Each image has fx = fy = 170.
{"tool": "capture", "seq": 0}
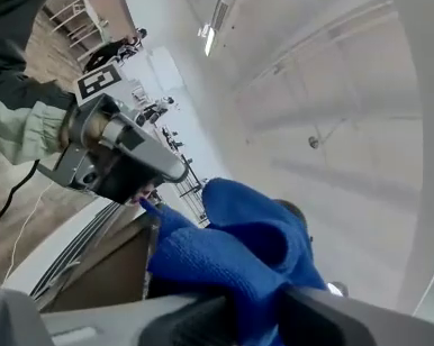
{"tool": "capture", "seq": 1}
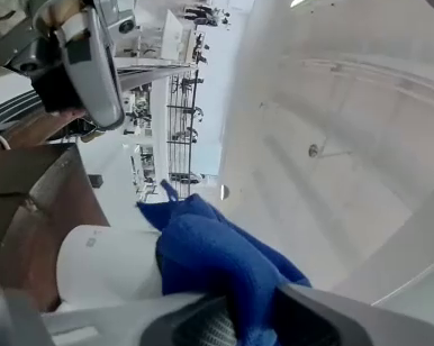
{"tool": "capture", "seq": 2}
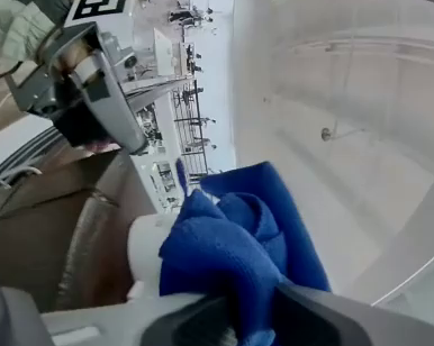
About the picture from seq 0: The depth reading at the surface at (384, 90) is 1.4 m.
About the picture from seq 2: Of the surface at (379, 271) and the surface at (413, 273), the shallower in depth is the surface at (413, 273).
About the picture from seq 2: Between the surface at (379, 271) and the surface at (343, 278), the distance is 2.9 m.
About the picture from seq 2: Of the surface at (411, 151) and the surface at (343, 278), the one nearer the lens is the surface at (411, 151).
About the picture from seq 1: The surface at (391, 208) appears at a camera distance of 1.4 m.
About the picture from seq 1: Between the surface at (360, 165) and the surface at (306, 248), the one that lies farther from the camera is the surface at (306, 248).
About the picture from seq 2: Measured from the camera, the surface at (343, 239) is 2.5 m away.
